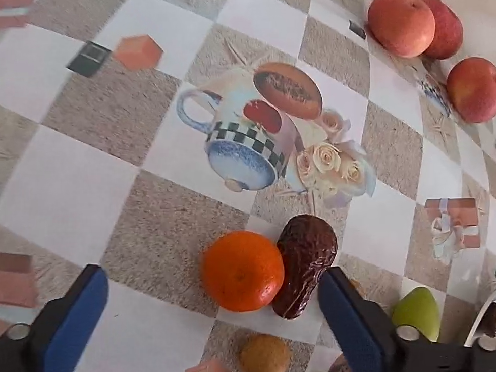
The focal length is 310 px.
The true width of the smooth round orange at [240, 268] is 3.9 cm.
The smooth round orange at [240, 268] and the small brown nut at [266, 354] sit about 4.9 cm from each other.
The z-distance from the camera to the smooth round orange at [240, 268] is 13.5 cm.
